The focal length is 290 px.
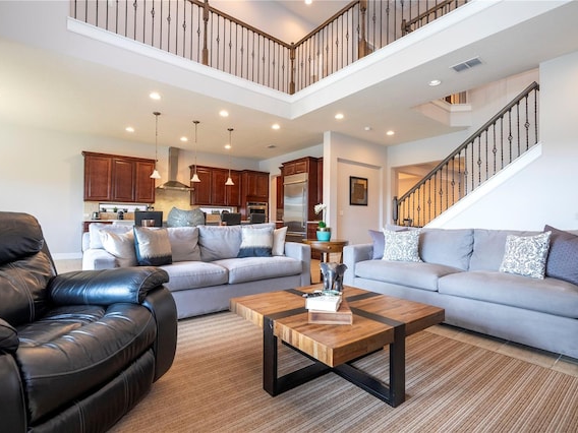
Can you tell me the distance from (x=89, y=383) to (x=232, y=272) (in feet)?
6.13

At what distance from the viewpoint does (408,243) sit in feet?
10.8

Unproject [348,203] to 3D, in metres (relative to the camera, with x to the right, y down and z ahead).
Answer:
(1.30, -0.28, 6.41)

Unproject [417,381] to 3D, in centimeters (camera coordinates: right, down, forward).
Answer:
(77, 99, 176)

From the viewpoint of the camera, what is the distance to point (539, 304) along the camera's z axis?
2103mm

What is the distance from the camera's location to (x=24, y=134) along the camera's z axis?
19.4 ft

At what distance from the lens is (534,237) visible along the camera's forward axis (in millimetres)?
2507

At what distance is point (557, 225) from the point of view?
3.45m

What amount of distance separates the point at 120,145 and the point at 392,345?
292 inches

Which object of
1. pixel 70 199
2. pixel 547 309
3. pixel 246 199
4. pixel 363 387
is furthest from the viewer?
pixel 246 199

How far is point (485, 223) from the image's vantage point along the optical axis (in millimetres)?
4002

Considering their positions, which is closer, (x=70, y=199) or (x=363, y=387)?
(x=363, y=387)

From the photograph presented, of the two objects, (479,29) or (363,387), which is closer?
(363,387)

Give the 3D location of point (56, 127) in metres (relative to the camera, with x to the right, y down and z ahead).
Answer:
(-4.76, -1.82, 5.95)

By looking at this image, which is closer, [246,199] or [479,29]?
[479,29]

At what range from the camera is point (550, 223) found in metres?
3.50

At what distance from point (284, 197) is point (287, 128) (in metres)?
1.99

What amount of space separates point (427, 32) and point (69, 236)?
295 inches

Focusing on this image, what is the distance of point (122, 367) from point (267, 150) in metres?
7.09

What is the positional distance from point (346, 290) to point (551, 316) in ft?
4.68

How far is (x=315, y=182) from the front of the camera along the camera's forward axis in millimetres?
6824

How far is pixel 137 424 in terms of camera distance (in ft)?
4.48

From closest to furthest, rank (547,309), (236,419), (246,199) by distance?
(236,419) → (547,309) → (246,199)
